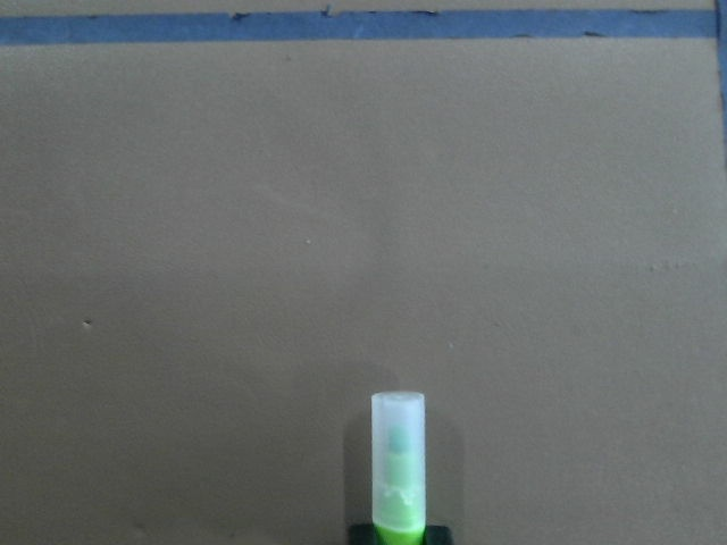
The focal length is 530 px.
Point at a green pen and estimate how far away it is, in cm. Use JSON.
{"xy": [398, 411], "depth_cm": 15.2}
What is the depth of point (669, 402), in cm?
16.8
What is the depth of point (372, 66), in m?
0.18
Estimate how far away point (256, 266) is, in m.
0.17
